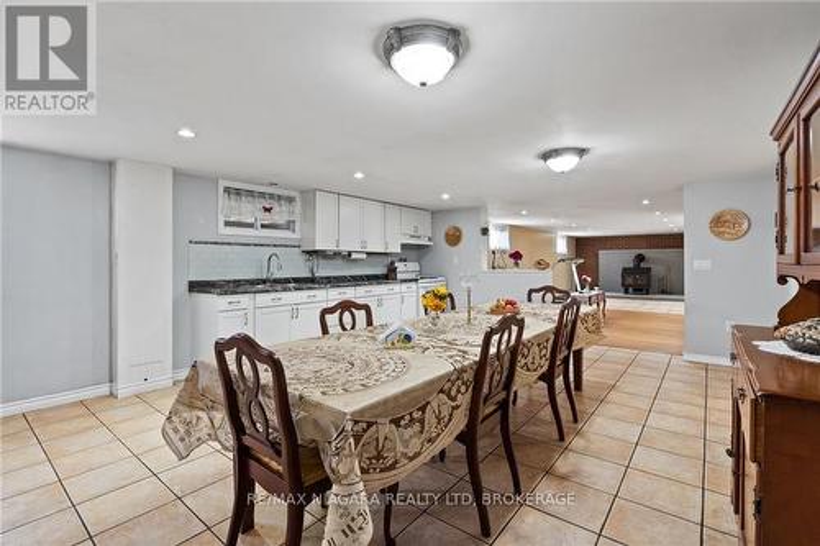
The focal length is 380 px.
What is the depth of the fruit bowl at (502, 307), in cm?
315.7
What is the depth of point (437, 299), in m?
2.396
